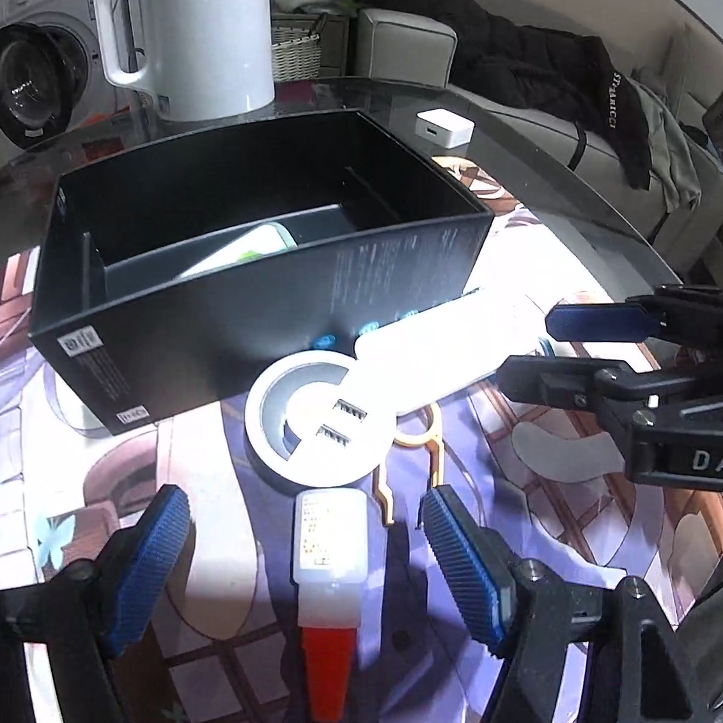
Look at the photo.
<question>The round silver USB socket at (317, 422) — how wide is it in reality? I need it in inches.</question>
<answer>Maybe 2.3 inches.</answer>
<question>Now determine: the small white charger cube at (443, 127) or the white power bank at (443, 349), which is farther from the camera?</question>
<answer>The small white charger cube is further away.</answer>
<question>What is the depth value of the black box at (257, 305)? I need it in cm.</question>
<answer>The camera is 12.8 centimetres from the black box at (257, 305).</answer>
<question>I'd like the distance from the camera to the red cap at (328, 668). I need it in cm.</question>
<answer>I'd say 10.4 centimetres.</answer>
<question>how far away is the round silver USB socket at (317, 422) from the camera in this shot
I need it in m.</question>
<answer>The depth is 0.148 metres.</answer>
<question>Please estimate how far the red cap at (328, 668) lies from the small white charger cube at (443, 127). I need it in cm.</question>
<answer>About 42.3 centimetres, straight-line.</answer>
